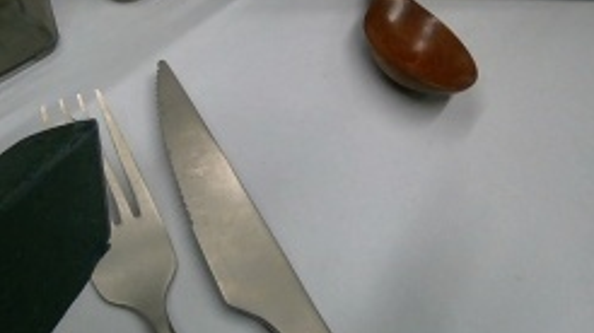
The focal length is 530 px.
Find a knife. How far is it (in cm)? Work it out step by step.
Location: (261, 290)
Edge pixels: (208, 260), (266, 225)
Span in pixels = √((266 - 208)² + (260 - 225)²) = 68 px
Actual span ≈ 2.0 cm
Distance from the camera = focal length · actual span / span in pixels = 530 · 2.0 / 68 = 15.6 cm
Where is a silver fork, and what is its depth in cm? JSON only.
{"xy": [134, 271], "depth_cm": 14.8}
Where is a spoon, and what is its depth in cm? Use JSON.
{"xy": [421, 56], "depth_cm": 20.7}
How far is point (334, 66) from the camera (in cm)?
22.0
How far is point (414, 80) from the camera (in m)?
0.20
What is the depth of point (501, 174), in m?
0.19
